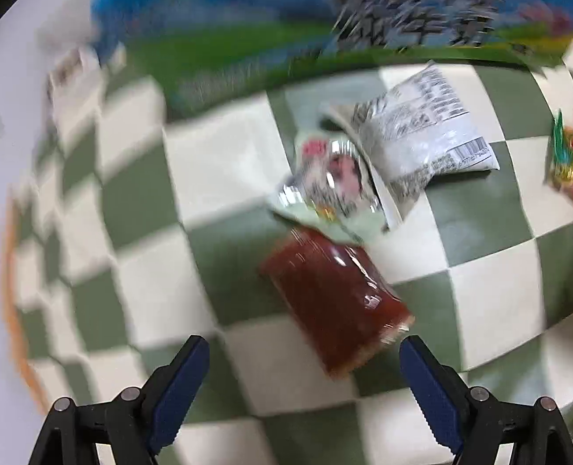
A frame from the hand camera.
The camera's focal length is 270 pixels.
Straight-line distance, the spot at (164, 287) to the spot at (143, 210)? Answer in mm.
59 mm

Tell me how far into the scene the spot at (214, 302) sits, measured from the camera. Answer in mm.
171 mm

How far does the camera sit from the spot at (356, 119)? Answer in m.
0.161 m

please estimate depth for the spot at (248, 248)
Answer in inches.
6.6 in

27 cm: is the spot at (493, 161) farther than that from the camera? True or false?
false

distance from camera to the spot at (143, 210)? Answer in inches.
7.3 in

